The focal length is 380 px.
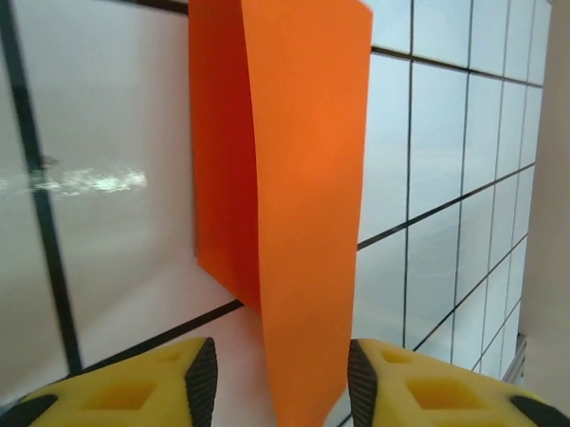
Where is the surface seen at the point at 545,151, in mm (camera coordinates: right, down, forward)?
(396, -94, 574)

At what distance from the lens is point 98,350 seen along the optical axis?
4.09 inches

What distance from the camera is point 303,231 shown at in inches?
5.80

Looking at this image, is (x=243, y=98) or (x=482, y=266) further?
(x=482, y=266)

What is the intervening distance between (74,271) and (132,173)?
3.1cm

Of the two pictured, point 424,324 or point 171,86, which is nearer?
point 171,86

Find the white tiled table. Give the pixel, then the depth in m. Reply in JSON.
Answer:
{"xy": [100, 207], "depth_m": 0.100}

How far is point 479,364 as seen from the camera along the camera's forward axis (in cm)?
42.6

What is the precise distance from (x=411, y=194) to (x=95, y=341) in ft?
0.652

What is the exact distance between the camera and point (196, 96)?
0.117 meters

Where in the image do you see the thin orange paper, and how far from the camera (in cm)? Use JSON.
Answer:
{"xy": [298, 178], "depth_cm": 14.2}

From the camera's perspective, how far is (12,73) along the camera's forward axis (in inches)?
3.26

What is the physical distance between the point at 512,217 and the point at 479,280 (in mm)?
125

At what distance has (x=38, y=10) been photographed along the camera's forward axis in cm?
8.5

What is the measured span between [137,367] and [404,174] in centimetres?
19.7

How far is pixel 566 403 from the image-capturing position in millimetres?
629

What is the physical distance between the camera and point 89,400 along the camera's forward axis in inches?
2.45

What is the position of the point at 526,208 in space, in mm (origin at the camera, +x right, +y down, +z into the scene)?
(331, -7, 517)

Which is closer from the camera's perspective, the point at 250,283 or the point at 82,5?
the point at 82,5
